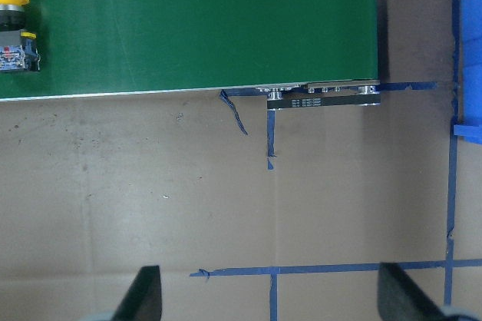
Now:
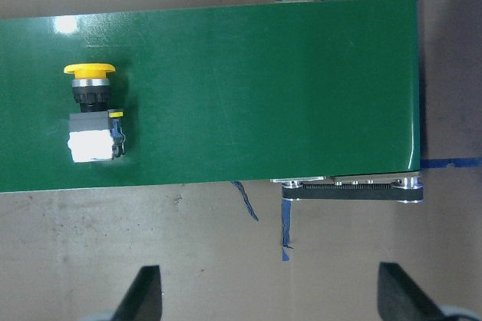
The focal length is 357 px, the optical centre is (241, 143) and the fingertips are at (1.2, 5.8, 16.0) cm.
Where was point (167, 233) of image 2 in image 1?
[171, 145]
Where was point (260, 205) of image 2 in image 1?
[249, 121]
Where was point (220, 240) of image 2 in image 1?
[215, 152]
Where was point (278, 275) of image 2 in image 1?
[264, 182]
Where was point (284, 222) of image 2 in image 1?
[269, 136]
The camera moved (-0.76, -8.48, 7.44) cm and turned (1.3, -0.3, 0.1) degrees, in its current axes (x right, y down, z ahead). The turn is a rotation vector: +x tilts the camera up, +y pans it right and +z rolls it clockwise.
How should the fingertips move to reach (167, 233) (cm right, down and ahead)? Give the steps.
Match in image 1: (171, 145)
Lens distortion: small
With the camera's turn undone = (171, 145) rotated by (-1.3, 0.3, -0.1) degrees = (173, 153)
Disparity in y = 153 - 233 = -80 px
Pixels from centre = 153 - 143 = 10 px
Depth = (focal length × move down - pixels from centre × move ahead) / disparity = (357 × (-8.48) - 10 × 7.44) / (-80) = (-3027.36 - 74.4) / (-80) = -3101.76 / (-80) = 38.8 cm
Right of the camera = (x - centre x) × depth / focal length = (167 - 241) × 38.8 / 357 = -8.0 cm
Down from the camera = (y - centre y) × depth / focal length = (233 - 143) × 38.8 / 357 = 9.8 cm
Offset = (right, down, depth) - fingertips = (-8.0, 9.8, 38.8) - (1.2, 5.8, 16.0) = (-9.2, 4.0, 22.8) cm
Between the fingers? no
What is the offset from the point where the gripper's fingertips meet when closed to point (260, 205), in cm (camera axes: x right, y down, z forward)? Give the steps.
Match in image 1: (249, 121)
Lens distortion: small
With the camera's turn undone = (249, 121) rotated by (-1.3, 0.3, -0.1) degrees = (251, 129)
Disparity in y = 129 - 205 = -76 px
Pixels from centre = 129 - 143 = -14 px
Depth = (focal length × move down - pixels from centre × move ahead) / disparity = (357 × (-8.48) - (-14) × 7.44) / (-76) = (-3027.36 - (-104.16)) / (-76) = -2923.2 / (-76) = 38.5 cm
Right of the camera = (x - centre x) × depth / focal length = (260 - 241) × 38.5 / 357 = 2.0 cm
Down from the camera = (y - centre y) × depth / focal length = (205 - 143) × 38.5 / 357 = 6.7 cm
Offset = (right, down, depth) - fingertips = (2.0, 6.7, 38.5) - (1.2, 5.8, 16.0) = (0.8, 0.9, 22.5) cm
Between the fingers? no
